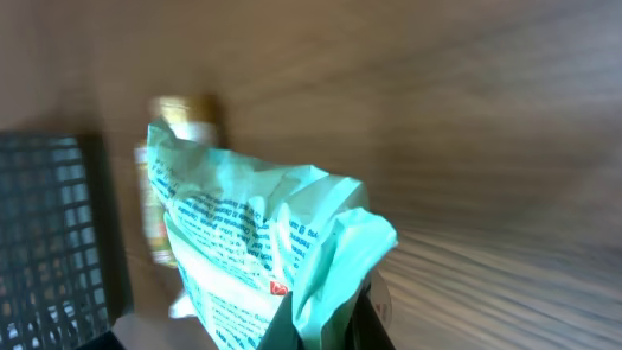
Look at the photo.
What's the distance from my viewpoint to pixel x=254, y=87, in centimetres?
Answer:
About 31.8 cm.
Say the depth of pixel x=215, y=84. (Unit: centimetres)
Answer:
Close to 36.2 cm.
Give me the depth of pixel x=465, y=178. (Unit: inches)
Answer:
That's 7.7 in.
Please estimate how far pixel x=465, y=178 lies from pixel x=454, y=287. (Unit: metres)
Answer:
0.063 m
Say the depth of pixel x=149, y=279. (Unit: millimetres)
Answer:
Looks like 596 mm.
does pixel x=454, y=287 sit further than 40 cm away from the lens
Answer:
no
